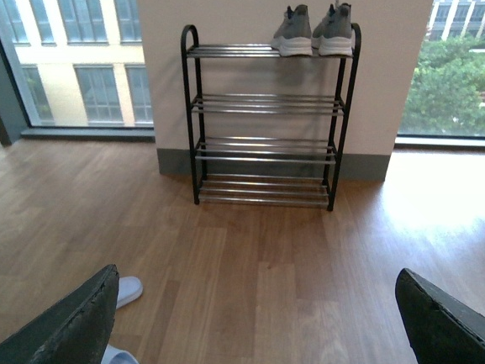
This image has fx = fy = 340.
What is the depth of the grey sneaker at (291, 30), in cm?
93.5
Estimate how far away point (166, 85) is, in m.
1.158
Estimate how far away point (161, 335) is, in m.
0.712
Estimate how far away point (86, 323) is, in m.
0.079
